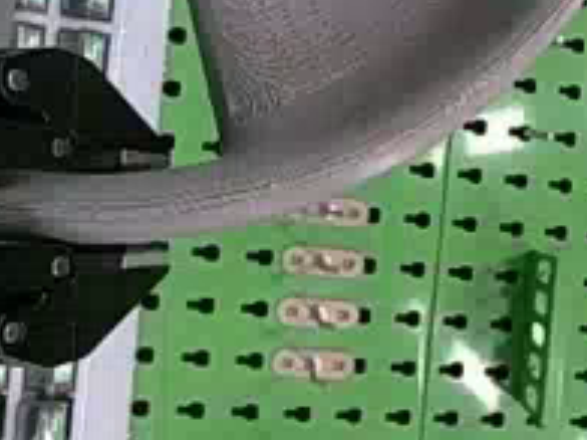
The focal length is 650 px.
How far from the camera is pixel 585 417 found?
0.657m

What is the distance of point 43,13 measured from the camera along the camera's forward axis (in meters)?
0.485

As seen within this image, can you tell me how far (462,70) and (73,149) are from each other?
0.251 ft

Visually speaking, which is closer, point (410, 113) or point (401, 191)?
point (410, 113)

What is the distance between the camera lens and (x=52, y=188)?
0.410 feet

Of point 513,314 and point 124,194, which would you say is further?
point 513,314

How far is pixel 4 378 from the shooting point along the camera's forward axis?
0.486m

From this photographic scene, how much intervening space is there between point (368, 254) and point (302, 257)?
6.4 cm

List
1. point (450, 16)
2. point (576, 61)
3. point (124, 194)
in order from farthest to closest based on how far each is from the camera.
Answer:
point (576, 61)
point (450, 16)
point (124, 194)

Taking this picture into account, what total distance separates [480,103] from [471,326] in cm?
55.0

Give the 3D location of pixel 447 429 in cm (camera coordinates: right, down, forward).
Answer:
(15.6, 21.4, 64.8)

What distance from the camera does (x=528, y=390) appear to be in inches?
24.06

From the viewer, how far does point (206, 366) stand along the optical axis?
0.648 metres

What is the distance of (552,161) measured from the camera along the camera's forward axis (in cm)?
64.0

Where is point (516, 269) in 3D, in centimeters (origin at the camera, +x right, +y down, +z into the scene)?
(22.9, 5.2, 64.3)

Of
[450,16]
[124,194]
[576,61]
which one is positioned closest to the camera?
[124,194]

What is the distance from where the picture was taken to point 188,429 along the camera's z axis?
2.127ft

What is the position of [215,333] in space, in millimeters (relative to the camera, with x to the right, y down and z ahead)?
(-70, 107, 645)

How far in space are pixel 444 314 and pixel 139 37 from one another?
1.227 feet

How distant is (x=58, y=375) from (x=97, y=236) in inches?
15.40

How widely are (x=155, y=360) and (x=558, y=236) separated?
419 millimetres

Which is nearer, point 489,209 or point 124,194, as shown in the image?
point 124,194

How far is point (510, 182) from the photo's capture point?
658 millimetres
